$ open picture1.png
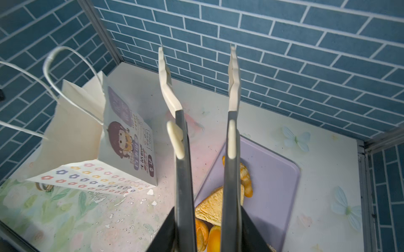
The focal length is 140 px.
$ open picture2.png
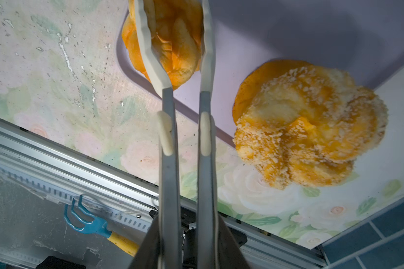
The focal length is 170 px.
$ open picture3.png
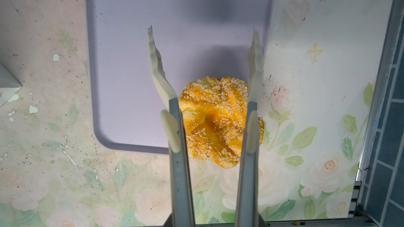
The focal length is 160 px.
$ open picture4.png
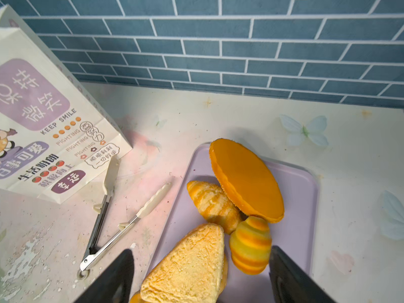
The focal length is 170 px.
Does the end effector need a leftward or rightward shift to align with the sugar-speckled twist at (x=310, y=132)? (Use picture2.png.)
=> right
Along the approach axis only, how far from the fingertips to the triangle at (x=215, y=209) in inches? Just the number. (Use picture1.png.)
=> 7.4
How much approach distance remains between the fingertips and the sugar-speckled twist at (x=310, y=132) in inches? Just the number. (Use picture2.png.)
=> 3.6
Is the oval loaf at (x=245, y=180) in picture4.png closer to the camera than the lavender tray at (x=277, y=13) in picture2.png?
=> No.
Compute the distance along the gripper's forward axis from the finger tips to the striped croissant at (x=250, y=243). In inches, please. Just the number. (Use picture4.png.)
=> 4.8
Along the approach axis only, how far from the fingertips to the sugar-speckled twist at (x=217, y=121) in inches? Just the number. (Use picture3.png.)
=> 6.0
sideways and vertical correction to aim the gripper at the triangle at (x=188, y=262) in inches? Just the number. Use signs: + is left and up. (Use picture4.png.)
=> (0.5, -6.5)
